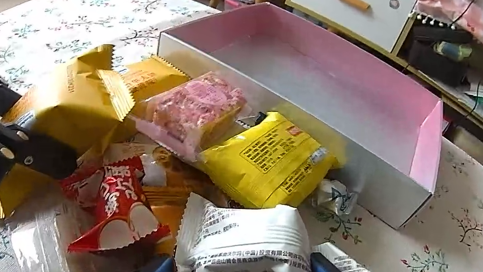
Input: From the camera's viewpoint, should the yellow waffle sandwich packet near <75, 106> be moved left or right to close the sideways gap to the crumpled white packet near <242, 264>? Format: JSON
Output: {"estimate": "right"}
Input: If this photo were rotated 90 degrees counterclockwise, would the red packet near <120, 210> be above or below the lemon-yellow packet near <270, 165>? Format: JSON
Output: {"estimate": "below"}
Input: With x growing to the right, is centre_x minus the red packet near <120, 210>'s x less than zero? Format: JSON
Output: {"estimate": "no"}
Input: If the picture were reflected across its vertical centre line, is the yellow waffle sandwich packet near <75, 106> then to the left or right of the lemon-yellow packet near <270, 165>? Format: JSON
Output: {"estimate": "right"}
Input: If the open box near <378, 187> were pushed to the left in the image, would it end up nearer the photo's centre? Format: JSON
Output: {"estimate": "yes"}
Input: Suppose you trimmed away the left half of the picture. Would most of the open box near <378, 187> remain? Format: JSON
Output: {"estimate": "yes"}
